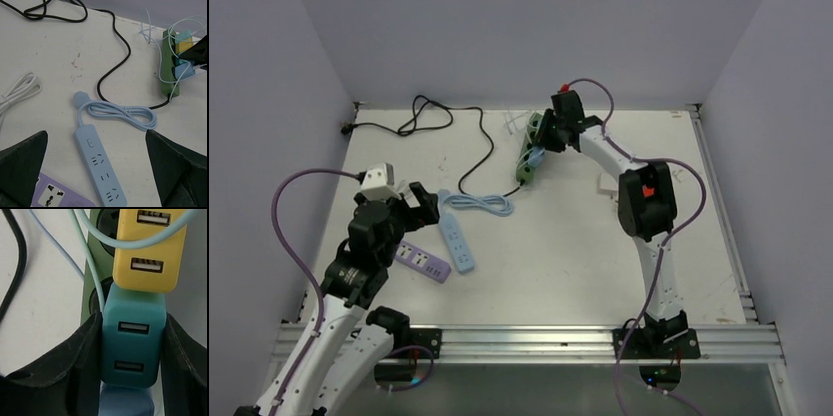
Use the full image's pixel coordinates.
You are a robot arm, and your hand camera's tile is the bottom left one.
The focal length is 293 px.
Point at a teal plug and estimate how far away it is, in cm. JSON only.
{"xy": [128, 349], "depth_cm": 12.8}
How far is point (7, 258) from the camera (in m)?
0.283
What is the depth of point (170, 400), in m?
0.112
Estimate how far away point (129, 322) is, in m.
0.127
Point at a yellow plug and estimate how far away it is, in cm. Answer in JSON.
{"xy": [151, 249], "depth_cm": 12.4}
